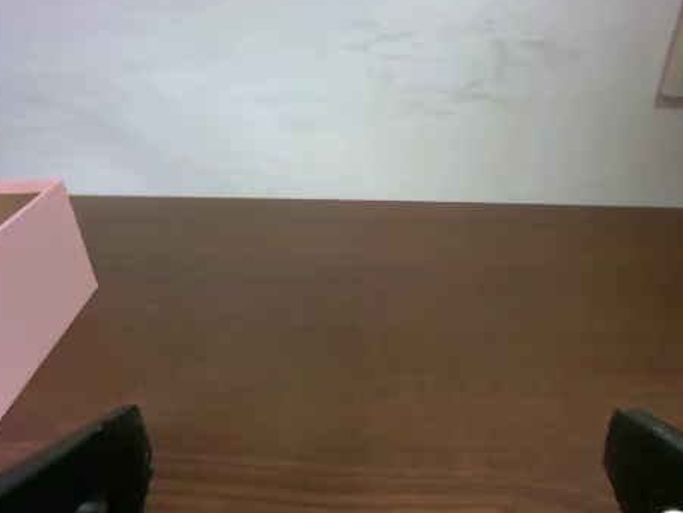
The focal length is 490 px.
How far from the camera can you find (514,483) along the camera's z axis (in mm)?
272

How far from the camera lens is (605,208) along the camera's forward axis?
60.2 centimetres

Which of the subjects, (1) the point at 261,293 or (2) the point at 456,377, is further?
(1) the point at 261,293

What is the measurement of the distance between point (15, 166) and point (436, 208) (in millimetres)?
537

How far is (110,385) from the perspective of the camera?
35.3 cm

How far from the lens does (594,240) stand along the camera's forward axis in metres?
0.53

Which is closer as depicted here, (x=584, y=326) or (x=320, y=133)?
(x=584, y=326)

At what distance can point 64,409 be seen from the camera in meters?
0.33

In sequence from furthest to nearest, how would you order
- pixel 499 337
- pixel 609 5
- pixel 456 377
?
pixel 609 5 → pixel 499 337 → pixel 456 377

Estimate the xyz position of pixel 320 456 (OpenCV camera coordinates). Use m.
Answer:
(-0.012, 0.119, 0.295)

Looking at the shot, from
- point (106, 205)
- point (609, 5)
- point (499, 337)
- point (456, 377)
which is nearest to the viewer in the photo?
point (456, 377)

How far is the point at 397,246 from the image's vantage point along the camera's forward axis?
0.52 meters

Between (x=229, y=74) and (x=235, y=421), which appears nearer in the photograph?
(x=235, y=421)

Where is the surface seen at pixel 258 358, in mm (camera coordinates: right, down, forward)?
(-61, 76, 373)

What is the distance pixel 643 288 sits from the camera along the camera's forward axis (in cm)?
44.1

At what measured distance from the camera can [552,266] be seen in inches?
18.91

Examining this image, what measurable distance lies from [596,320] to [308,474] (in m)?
0.27

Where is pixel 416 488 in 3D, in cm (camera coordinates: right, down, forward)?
(4.3, 13.1, 27.4)

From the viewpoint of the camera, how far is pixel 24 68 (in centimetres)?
59.0

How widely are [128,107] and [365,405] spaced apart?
47.3cm

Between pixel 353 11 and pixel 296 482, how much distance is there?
1.526 ft

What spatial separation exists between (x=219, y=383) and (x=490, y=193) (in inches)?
16.56

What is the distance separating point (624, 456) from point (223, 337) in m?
0.34
